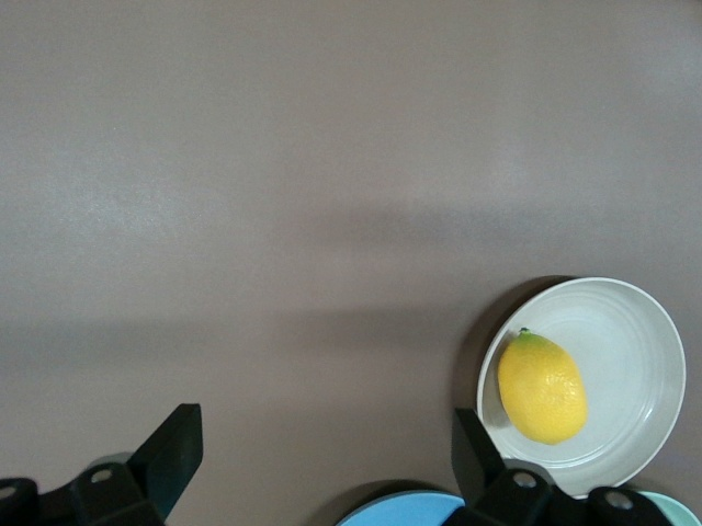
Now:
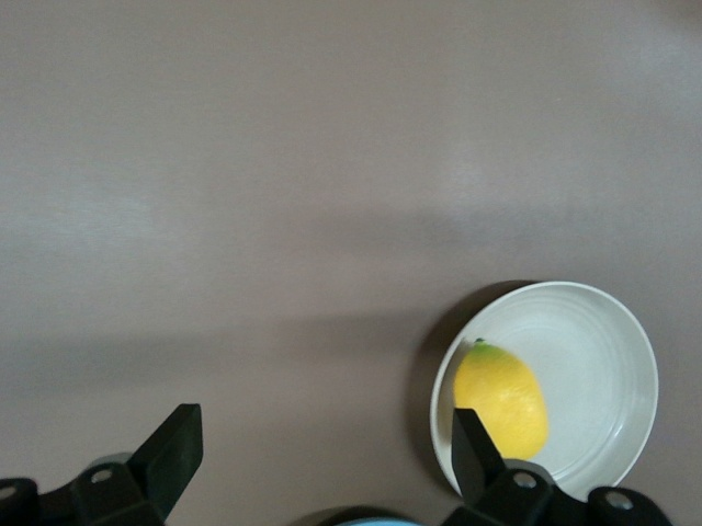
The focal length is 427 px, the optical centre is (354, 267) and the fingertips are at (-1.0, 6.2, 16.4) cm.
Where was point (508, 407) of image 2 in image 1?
[553, 390]
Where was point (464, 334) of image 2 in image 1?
[510, 323]
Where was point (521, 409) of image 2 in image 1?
[565, 392]
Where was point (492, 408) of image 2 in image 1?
[538, 391]
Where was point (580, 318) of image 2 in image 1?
[614, 312]
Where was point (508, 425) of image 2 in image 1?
[552, 407]
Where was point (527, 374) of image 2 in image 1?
[569, 361]
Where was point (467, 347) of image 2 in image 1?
[511, 336]
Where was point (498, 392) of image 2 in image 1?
[544, 377]
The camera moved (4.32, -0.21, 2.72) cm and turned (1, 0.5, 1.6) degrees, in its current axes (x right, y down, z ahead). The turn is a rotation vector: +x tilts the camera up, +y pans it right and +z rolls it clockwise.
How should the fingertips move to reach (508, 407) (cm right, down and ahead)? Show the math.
Match in image 1: (553, 390)
Lens distortion: small
Without the rotation = (553, 390) rotated by (-1, -0.5, -1.6) degrees = (553, 392)
Parallax in x = 553 - 508 = 45 px
Pixels from centre = 553 - 354 = 199 px
Depth = (focal length · move right - pixels from centre · move ahead) / parallax = (427 · 4.32 - 199 · 2.72) / 45 = (1844.64 - 541.28) / 45 = 1303.36 / 45 = 29.0 cm
Right of the camera = (x - centre x) · depth / focal length = (508 - 354) · 29.0 / 427 = 10.5 cm
Down from the camera = (y - centre y) · depth / focal length = (407 - 267) · 29.0 / 427 = 9.5 cm
Offset = (right, down, depth) - fingertips = (10.5, 9.5, 29.0) - (-1.0, 6.2, 16.4) = (11.5, 3.3, 12.6) cm
Between the fingers? no
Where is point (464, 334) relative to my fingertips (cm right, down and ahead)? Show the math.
Match in image 1: (510, 323)
Lens distortion: small
Without the rotation = (510, 323) rotated by (-1, -0.5, -1.6) degrees = (508, 326)
Parallax in x = 508 - 464 = 44 px
Pixels from centre = 508 - 354 = 154 px
Depth = (focal length · move right - pixels from centre · move ahead) / parallax = (427 · 4.32 - 154 · 2.72) / 44 = (1844.64 - 418.88) / 44 = 1425.76 / 44 = 32.4 cm
Right of the camera = (x - centre x) · depth / focal length = (464 - 354) · 32.4 / 427 = 8.3 cm
Down from the camera = (y - centre y) · depth / focal length = (334 - 267) · 32.4 / 427 = 5.1 cm
Offset = (right, down, depth) - fingertips = (8.3, 5.1, 32.4) - (-1.0, 6.2, 16.4) = (9.3, -1.1, 16.0) cm
Between the fingers? no
